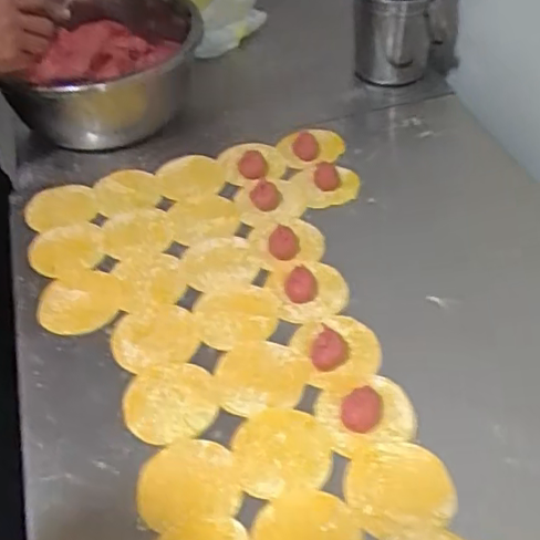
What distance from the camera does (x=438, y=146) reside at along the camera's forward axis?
82.0cm

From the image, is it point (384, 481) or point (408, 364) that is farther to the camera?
point (408, 364)

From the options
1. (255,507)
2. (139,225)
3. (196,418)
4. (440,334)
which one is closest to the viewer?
(255,507)

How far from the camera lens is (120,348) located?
26.31 inches

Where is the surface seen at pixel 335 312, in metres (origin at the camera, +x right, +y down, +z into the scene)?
(0.066, 0.043, 0.682)

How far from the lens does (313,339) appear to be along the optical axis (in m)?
0.651

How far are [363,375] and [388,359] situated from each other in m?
0.065

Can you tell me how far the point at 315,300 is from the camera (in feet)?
2.274

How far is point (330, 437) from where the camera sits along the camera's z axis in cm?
58.9

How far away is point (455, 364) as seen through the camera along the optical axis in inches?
25.81

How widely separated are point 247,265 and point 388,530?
12.33 inches

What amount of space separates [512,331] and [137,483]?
0.375m

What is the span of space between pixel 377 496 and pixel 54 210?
1.649 ft

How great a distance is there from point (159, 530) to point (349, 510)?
0.491 ft

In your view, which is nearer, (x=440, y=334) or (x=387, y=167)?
(x=440, y=334)

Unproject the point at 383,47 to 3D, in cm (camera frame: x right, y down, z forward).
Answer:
(16.9, -33.2, 99.5)

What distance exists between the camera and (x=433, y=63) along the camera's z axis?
970 millimetres

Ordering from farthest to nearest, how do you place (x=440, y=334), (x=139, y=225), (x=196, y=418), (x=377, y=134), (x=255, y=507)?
(x=377, y=134) → (x=139, y=225) → (x=440, y=334) → (x=196, y=418) → (x=255, y=507)

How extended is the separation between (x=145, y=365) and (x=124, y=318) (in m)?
0.067

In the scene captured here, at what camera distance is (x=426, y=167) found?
0.779m

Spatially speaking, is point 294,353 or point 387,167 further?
point 387,167

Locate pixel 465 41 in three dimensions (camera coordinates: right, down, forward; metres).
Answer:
(0.283, -0.330, 0.965)

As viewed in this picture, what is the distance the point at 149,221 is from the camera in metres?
0.792
